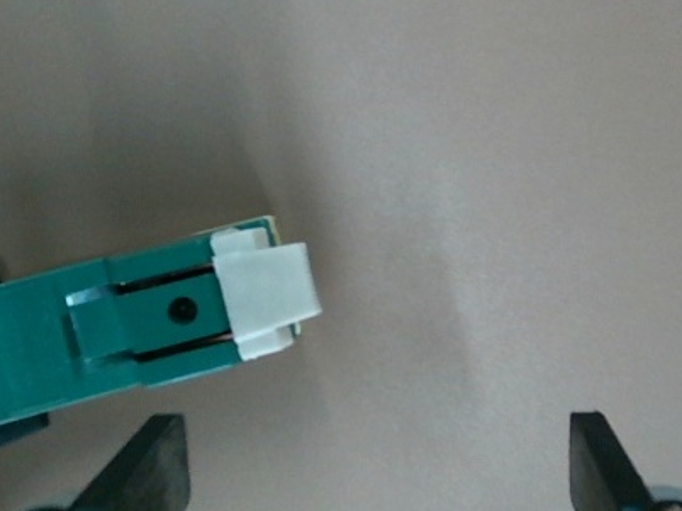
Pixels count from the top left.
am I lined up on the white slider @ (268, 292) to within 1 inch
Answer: no
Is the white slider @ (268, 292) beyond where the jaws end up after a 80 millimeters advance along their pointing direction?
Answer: no
